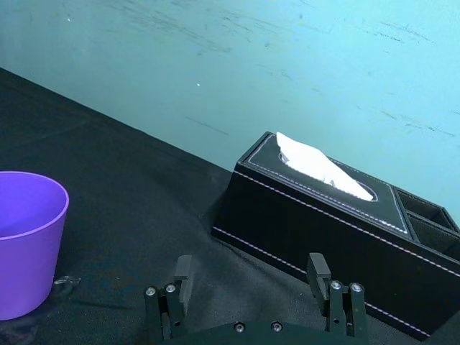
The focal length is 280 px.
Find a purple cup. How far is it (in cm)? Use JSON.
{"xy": [26, 242], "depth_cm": 15.0}
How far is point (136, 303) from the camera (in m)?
0.221
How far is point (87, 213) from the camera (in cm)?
28.5
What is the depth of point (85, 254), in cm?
24.5
